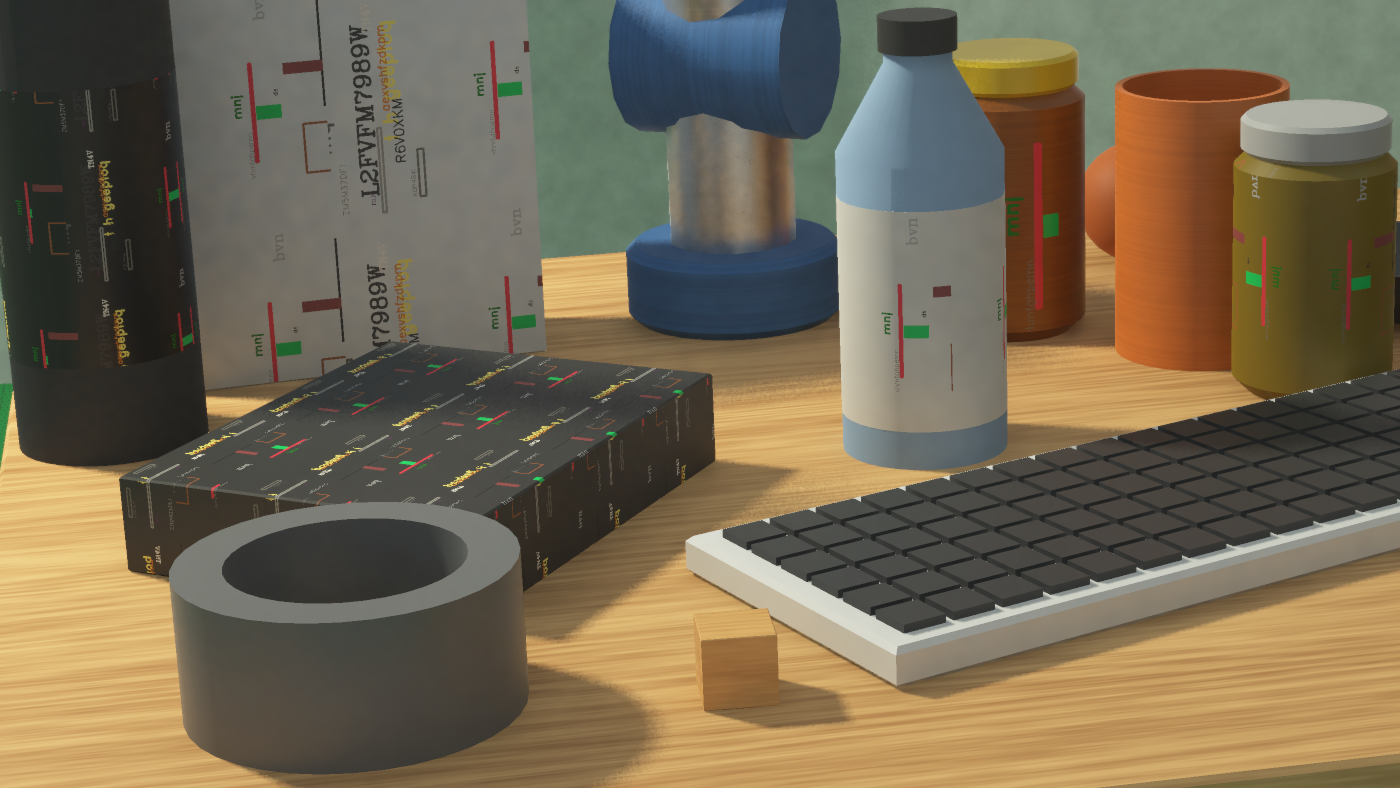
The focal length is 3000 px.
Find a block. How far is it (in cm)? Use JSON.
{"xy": [736, 659], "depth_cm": 91.9}
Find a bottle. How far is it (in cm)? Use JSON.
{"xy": [921, 259], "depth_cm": 111.3}
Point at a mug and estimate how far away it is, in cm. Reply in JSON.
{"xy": [1179, 211], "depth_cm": 122.8}
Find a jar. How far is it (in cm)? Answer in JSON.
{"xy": [1313, 246], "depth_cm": 117.0}
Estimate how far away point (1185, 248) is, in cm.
123.2
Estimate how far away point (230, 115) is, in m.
1.247
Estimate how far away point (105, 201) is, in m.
1.155
